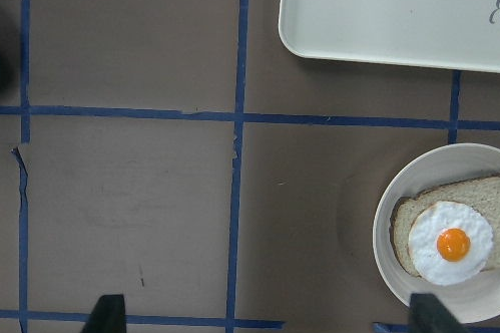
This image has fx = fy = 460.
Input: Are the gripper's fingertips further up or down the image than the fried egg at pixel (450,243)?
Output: down
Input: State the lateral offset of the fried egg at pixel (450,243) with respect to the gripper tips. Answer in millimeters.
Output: 224 millimeters right
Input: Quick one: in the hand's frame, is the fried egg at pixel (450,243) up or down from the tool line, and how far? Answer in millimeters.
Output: 91 millimeters down
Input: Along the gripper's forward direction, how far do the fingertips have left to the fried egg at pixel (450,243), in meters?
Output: 0.330 meters
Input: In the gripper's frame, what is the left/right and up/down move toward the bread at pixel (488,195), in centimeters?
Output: 26.9 centimeters right, 4.2 centimeters down
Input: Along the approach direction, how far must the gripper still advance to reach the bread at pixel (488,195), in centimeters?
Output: 34.5 centimeters
